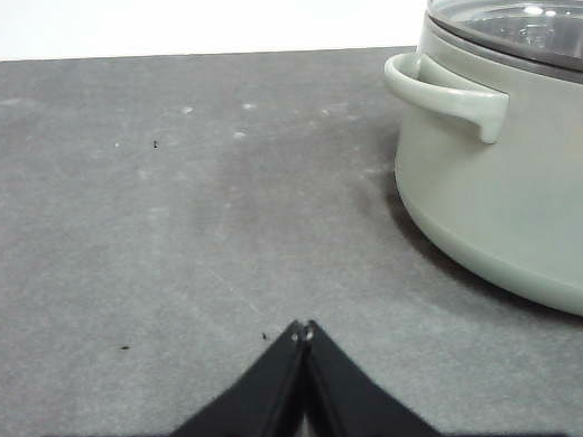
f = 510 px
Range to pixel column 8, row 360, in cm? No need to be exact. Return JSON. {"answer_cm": 26}
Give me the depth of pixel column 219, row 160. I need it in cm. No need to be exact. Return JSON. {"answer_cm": 44}
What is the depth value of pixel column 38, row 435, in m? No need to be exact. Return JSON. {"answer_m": 0.22}
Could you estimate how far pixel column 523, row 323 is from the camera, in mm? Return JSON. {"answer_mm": 279}
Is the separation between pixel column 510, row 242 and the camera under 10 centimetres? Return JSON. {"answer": false}
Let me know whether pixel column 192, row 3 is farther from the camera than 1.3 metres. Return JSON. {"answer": false}
